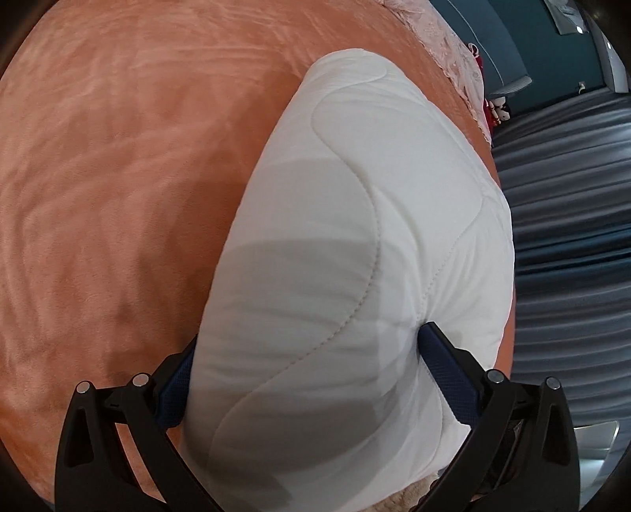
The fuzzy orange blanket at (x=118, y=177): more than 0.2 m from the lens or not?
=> no
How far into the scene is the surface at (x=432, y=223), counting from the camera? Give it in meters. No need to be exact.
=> 0.11 m, roughly.
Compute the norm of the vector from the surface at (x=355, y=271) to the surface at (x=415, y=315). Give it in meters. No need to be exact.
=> They're about 0.04 m apart.
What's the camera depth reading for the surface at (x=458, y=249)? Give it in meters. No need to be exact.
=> Approximately 0.11 m.
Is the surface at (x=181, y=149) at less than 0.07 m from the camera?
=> no
